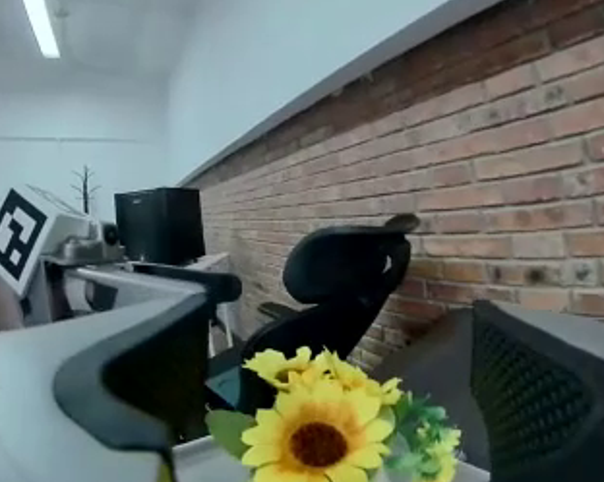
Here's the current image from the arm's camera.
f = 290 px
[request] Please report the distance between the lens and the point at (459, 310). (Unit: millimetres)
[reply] 664 mm.
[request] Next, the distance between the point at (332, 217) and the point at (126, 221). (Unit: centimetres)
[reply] 146.2 cm.
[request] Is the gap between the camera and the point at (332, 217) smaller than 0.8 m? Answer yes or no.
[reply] No.
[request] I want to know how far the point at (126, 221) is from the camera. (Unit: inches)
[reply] 71.7 in.
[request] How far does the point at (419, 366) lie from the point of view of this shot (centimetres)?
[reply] 49.1 cm.
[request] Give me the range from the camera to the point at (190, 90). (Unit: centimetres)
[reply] 228.4 cm.
